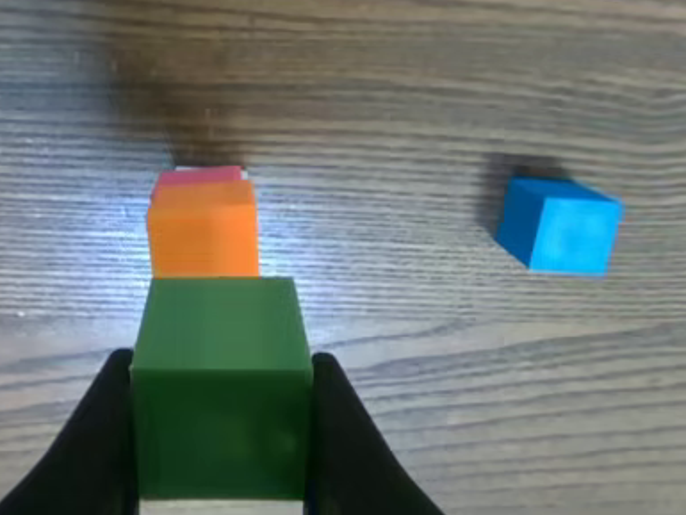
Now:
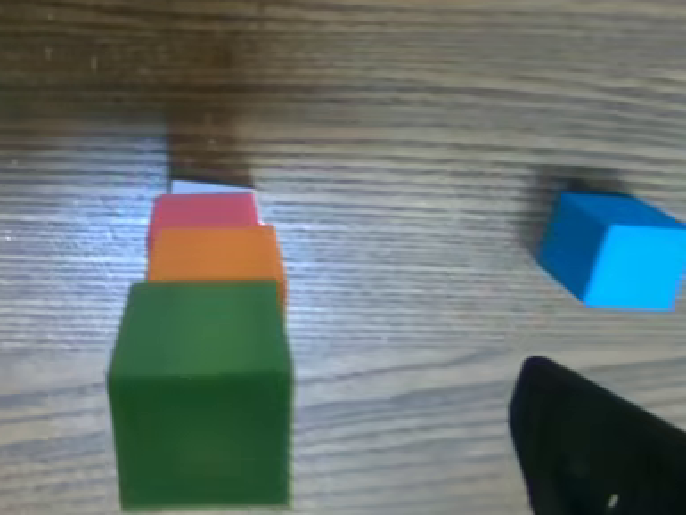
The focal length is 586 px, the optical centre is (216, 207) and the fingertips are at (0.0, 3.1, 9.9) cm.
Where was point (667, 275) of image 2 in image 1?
[597, 242]
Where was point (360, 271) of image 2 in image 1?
[340, 247]
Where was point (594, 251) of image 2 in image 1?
[536, 224]
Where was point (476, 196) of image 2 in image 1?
[438, 181]
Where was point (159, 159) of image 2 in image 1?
[167, 147]
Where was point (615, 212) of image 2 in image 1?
[554, 192]
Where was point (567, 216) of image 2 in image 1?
[516, 198]
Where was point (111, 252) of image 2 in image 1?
[124, 228]
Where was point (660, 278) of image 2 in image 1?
[591, 246]
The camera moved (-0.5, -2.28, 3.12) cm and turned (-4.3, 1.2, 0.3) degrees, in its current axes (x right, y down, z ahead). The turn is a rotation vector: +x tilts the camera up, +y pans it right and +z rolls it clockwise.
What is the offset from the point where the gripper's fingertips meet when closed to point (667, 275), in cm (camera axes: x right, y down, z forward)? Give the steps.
In image 1: (597, 242)
Lens distortion: small
With the camera's turn undone = (597, 242) rotated by (4.3, -1.2, -0.3) degrees = (579, 196)
Disparity in x = 579 - 667 = -88 px
Pixels from centre = 579 - 216 = 363 px
Depth = (focal length * move right - pixels from centre * move ahead) / disparity = (586 * (-0.5) - 363 * 3.12) / (-88) = (-293 - 1132.56) / (-88) = -1425.56 / (-88) = 16.2 cm
Right of the camera = (x - centre x) * depth / focal length = (667 - 216) * 16.2 / 586 = 12.5 cm
Down from the camera = (y - centre y) * depth / focal length = (275 - 207) * 16.2 / 586 = 1.9 cm
Offset = (right, down, depth) - fingertips = (12.5, 1.9, 16.2) - (0.0, 3.1, 9.9) = (12.5, -1.2, 6.3) cm
Between the fingers? no
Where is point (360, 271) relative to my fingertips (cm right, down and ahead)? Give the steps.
In image 1: (340, 247)
Lens distortion: small
With the camera's turn undone = (340, 247) rotated by (4.3, -1.2, -0.3) degrees = (327, 202)
Disparity in y = 202 - 271 = -69 px
Pixels from centre = 202 - 207 = -5 px
Depth = (focal length * move down - pixels from centre * move ahead) / disparity = (586 * (-2.28) - (-5) * 3.12) / (-69) = (-1336.08 - (-15.6)) / (-69) = -1320.48 / (-69) = 19.1 cm
Right of the camera = (x - centre x) * depth / focal length = (360 - 216) * 19.1 / 586 = 4.7 cm
Down from the camera = (y - centre y) * depth / focal length = (271 - 207) * 19.1 / 586 = 2.1 cm
Offset = (right, down, depth) - fingertips = (4.7, 2.1, 19.1) - (0.0, 3.1, 9.9) = (4.7, -1.0, 9.2) cm
Between the fingers? no
